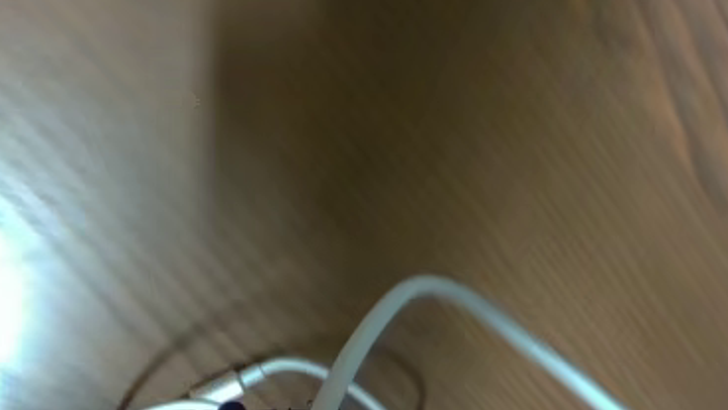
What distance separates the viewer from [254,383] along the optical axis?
213mm

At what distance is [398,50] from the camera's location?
0.207m

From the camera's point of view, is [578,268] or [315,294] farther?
[578,268]

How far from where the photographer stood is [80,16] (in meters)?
0.174

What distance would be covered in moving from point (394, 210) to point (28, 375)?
0.128m

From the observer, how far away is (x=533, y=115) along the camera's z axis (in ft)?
0.748

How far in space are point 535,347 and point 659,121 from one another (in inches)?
3.65

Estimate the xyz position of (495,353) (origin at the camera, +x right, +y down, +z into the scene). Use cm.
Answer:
(4.7, 5.4, 24.3)

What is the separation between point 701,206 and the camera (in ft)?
0.852

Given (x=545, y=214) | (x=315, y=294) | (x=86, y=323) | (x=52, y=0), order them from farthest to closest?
(x=545, y=214)
(x=315, y=294)
(x=86, y=323)
(x=52, y=0)

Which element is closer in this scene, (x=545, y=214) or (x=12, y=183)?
(x=12, y=183)

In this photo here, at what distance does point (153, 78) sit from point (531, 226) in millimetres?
139

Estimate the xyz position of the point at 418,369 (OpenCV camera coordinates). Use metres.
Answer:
(0.018, 0.059, 0.233)

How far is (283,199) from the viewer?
0.204 metres

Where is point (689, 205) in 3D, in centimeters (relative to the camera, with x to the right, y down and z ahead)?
(12.0, 0.0, 25.8)

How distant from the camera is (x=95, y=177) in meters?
0.183

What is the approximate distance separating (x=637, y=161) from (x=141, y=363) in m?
0.188

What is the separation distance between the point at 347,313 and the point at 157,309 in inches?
2.50

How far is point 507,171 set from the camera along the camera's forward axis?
0.229m

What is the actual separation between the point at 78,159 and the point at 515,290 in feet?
0.513

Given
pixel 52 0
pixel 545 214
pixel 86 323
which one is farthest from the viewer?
pixel 545 214

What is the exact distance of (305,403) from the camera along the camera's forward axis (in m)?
0.221

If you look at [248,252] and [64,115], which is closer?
[64,115]
